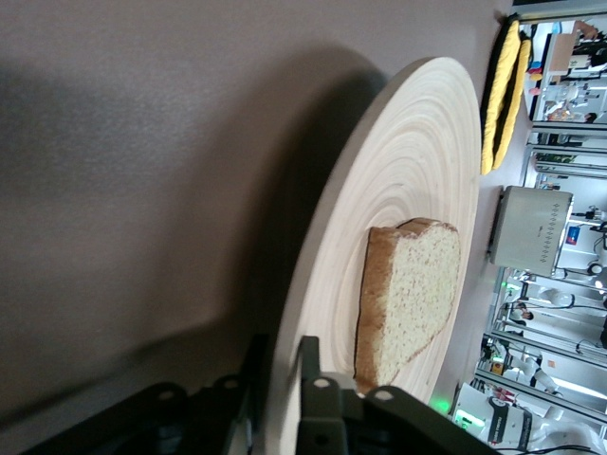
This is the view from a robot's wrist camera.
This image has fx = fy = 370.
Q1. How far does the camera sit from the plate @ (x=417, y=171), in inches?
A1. Looks like 10.4 in.

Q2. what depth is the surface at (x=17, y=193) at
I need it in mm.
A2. About 86 mm from the camera.

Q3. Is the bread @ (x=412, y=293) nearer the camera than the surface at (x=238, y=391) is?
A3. no

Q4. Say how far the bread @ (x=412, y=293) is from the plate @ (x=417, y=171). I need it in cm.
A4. 9.0 cm or so.

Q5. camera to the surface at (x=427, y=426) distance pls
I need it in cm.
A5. Close to 9.7 cm.

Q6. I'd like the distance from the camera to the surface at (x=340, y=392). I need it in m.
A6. Its depth is about 0.115 m.

